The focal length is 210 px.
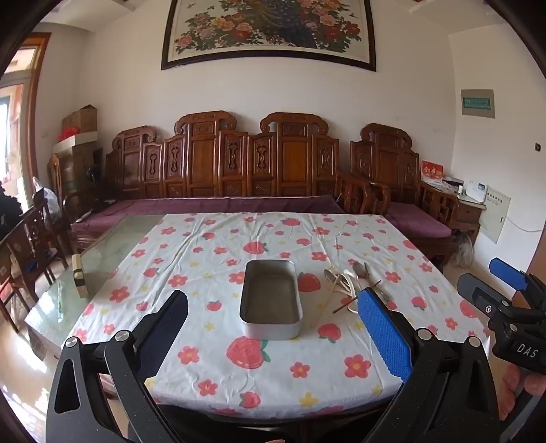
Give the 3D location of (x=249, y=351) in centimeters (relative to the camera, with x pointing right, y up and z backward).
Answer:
(-4.3, -22.8, -35.2)

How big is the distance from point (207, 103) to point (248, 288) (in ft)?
4.982

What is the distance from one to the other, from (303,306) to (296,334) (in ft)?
0.307

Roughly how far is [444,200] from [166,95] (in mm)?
2368

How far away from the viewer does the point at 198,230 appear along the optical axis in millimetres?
792

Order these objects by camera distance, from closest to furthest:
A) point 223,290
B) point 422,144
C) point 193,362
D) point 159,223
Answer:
point 193,362, point 223,290, point 159,223, point 422,144

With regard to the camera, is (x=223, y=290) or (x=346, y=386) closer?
(x=346, y=386)

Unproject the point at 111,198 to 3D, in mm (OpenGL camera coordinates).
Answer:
(-1509, 316, -1516)

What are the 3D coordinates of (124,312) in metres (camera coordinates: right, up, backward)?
(-0.365, -0.199, -0.392)

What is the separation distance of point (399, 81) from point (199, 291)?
83.08 inches

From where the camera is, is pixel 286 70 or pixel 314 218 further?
pixel 286 70

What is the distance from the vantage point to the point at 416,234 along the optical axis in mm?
1048

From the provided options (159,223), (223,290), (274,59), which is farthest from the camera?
(274,59)

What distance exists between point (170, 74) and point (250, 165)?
1.114 m

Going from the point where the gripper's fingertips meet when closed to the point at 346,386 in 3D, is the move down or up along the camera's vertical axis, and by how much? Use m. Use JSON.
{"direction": "down", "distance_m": 0.235}

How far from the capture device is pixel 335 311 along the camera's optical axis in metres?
0.424

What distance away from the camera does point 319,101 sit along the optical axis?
1380 millimetres

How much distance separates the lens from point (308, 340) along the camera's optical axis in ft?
1.234

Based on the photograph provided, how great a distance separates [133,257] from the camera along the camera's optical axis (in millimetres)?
607

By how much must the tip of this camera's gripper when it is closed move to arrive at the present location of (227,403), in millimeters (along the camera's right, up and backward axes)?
(-73, -243, -120)

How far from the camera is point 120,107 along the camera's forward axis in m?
1.307

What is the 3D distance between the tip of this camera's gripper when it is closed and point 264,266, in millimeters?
417

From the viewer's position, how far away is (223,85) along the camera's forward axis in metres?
1.318

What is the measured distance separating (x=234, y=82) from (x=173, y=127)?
61.8cm

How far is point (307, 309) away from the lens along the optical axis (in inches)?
17.81

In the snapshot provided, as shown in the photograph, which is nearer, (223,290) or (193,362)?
(193,362)

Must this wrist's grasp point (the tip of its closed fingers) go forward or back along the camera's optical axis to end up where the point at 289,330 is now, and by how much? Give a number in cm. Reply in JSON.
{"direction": "forward", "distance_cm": 23.2}
